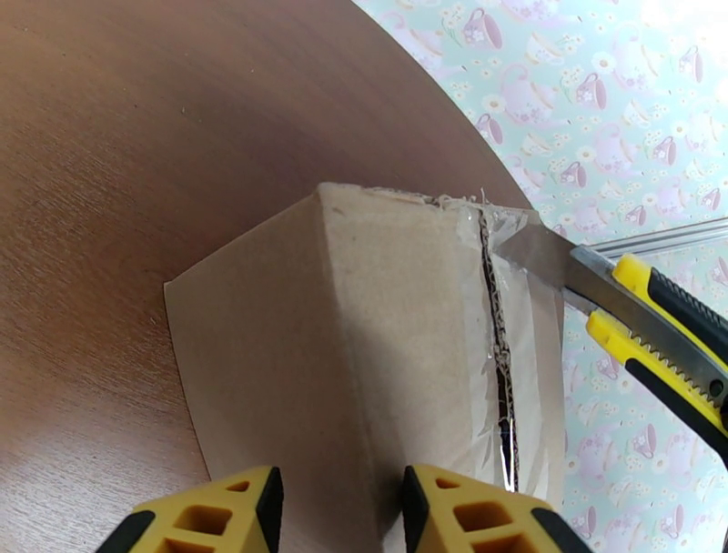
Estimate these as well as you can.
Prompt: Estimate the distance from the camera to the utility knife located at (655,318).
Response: 8.0cm.

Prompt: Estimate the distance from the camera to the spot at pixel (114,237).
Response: 18.8cm.

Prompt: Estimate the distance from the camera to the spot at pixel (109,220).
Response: 18.6cm.

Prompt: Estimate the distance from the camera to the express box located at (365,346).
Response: 8.5cm.

